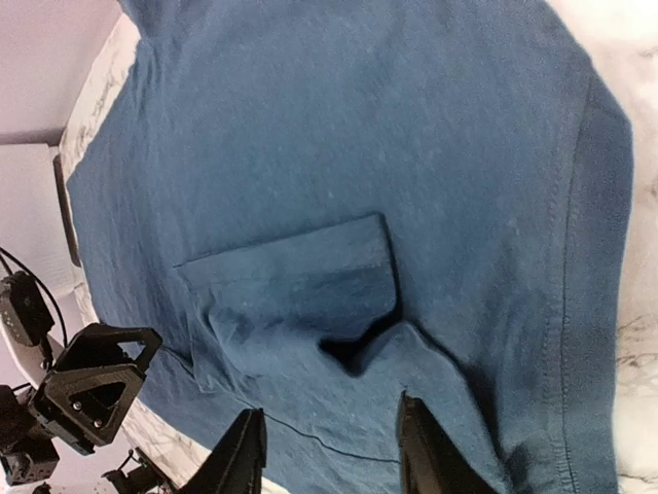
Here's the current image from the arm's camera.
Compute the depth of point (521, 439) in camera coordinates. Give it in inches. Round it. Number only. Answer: 4
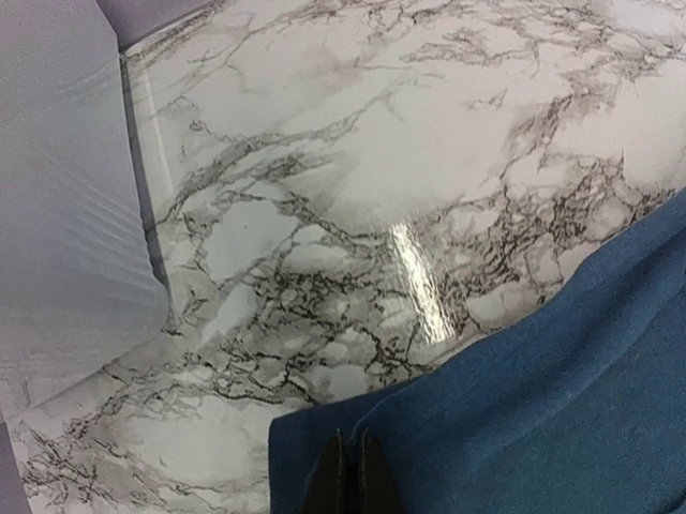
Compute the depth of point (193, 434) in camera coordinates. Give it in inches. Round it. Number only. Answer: 7
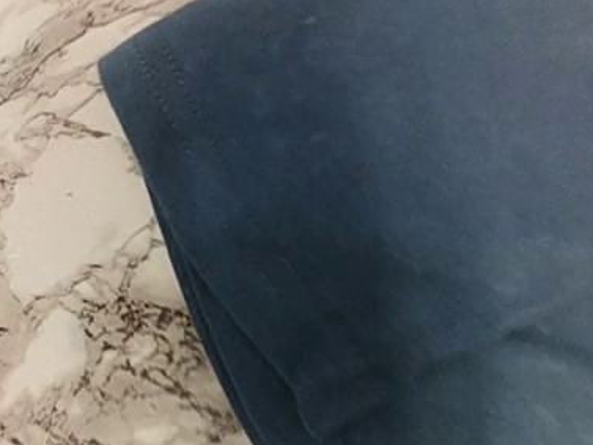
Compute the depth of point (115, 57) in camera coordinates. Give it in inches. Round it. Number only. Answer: 6
